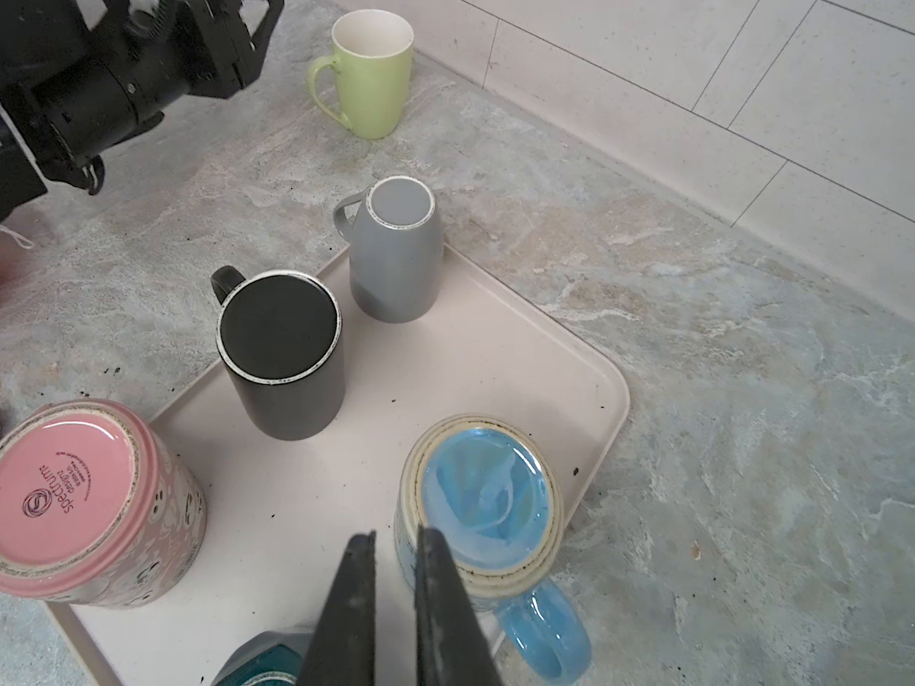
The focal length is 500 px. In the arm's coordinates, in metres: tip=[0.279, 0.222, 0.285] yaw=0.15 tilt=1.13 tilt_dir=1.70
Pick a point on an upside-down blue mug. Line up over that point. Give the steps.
Upside-down blue mug: pixel (485, 498)
Spot straight below the gripper: (368, 657)
Offset right in the picture ≈ 0.055 m
Offset up in the picture ≈ 0.053 m
Picture right, in the arm's axes = (cos(yaw), sin(yaw)) = (cos(0.15), sin(0.15)) = (0.989, 0.149)
Picture up, in the arm's axes = (-sin(yaw), cos(yaw)) = (-0.149, 0.989)
Move = offset right × picture right + offset up × picture up = 0.055 × (0.989, 0.149) + 0.053 × (-0.149, 0.989) = (0.046, 0.061) m
New position = tip + move = (0.279, 0.222) + (0.046, 0.061) = (0.325, 0.283) m
Distance to move = √(0.046² + 0.061²) = 0.076 m
Already lined up (within 0.02 m)? 0.076 ≥ 0.02, so no
